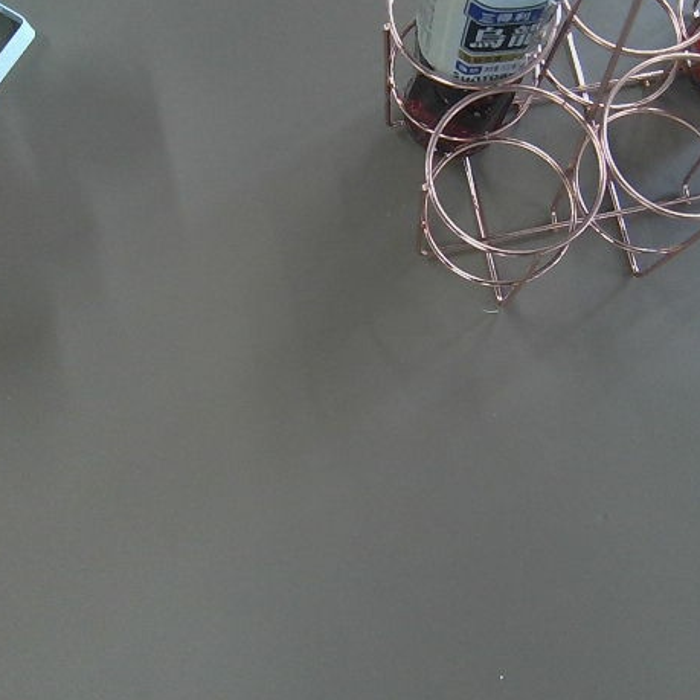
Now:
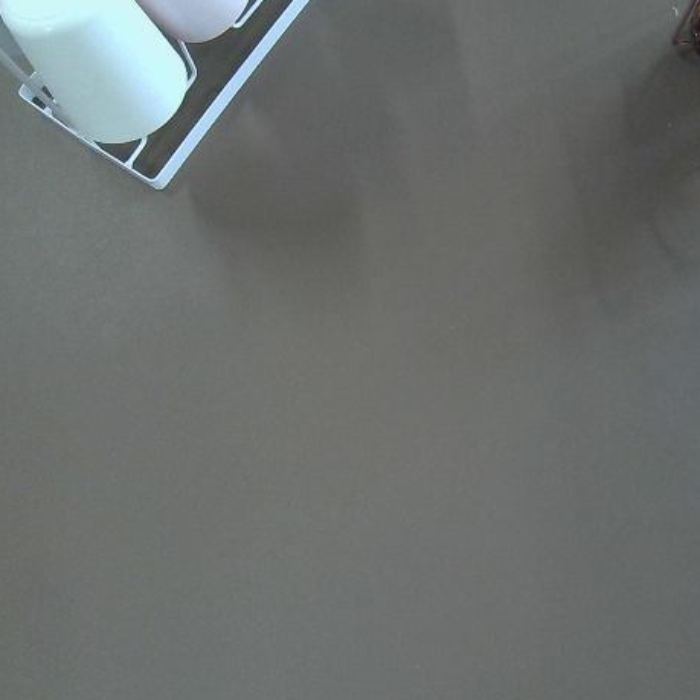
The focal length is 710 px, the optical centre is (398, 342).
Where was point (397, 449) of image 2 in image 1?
[101, 595]
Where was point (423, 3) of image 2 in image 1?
[124, 86]
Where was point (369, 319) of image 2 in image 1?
[69, 450]
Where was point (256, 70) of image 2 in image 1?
out of view
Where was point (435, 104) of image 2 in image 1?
[138, 201]
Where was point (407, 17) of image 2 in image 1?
[107, 102]
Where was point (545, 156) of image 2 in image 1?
[257, 255]
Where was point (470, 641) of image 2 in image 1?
out of view
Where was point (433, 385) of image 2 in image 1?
[140, 520]
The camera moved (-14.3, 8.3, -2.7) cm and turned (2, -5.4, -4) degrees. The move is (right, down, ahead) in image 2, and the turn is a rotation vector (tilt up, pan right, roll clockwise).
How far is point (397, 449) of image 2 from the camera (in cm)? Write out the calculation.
In image 1: (101, 595)
Lens distortion: small
Corrected for the turn = (101, 595) rotated by (-2, 5.4, 4) degrees = (157, 595)
Parallax in x = 157 - 397 = -240 px
Pixels from centre = 157 - 398 = -241 px
Depth = (focal length * move right - pixels from centre * move ahead) / parallax = (710 * (-14.3) - (-241) * (-2.7)) / (-240) = (-10153 - 650.7) / (-240) = -10803.7 / (-240) = 45.0 cm
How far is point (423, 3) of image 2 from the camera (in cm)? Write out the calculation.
In image 1: (124, 86)
Lens distortion: small
Corrected for the turn = (124, 86) rotated by (-2, 5.4, 4) degrees = (218, 105)
Parallax in x = 218 - 423 = -205 px
Pixels from centre = 218 - 398 = -180 px
Depth = (focal length * move right - pixels from centre * move ahead) / parallax = (710 * (-14.3) - (-180) * (-2.7)) / (-205) = (-10153 - 486) / (-205) = -10639 / (-205) = 51.9 cm
